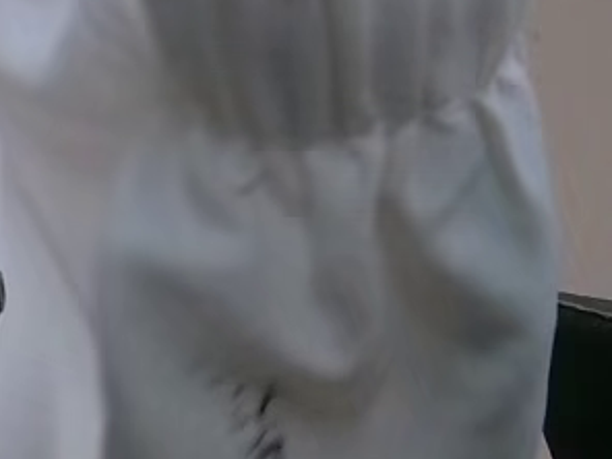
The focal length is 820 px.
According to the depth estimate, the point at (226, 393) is 7.6 centimeters from the camera.
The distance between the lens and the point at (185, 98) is 7.2 centimeters.
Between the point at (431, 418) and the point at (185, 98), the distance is 3.8 centimeters.
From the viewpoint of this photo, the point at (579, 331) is 8.1 centimeters away.
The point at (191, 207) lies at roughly 7.3 centimeters from the camera.
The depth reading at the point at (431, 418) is 7.9 centimeters.
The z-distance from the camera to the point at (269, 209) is 7.3 centimeters.
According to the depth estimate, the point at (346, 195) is 7.4 centimeters from the camera.
